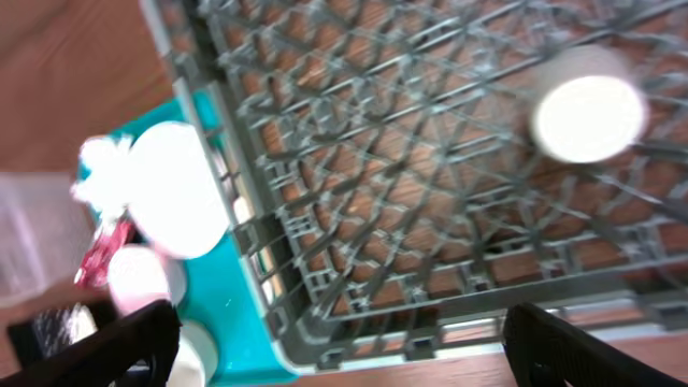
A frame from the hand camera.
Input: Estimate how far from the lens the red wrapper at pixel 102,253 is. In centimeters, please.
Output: 52.4 cm.
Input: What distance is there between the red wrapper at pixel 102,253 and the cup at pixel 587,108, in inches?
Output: 24.2 in.
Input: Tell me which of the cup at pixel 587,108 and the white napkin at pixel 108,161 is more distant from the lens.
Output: The white napkin.
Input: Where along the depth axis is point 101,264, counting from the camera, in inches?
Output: 20.5 in.
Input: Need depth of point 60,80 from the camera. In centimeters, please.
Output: 54.7 cm.
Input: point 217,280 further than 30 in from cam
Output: No.
